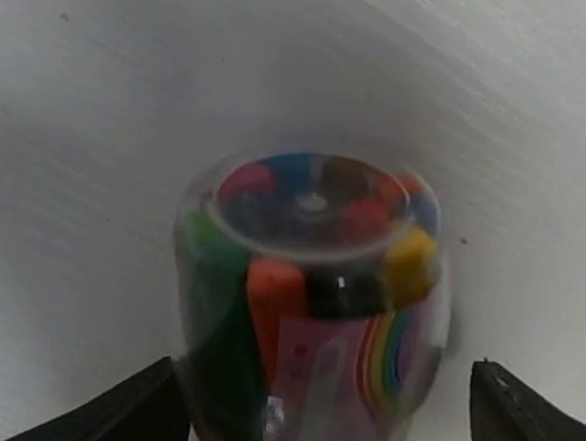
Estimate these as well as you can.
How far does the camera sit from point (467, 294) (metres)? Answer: Roughly 0.150 m
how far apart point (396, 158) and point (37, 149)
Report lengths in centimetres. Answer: Roughly 7.0 cm
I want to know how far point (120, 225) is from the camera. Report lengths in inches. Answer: Roughly 5.7 in
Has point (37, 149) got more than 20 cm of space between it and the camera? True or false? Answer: False
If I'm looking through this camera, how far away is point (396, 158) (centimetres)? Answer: Roughly 13.4 cm
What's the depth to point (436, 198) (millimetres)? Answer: Roughly 138 mm
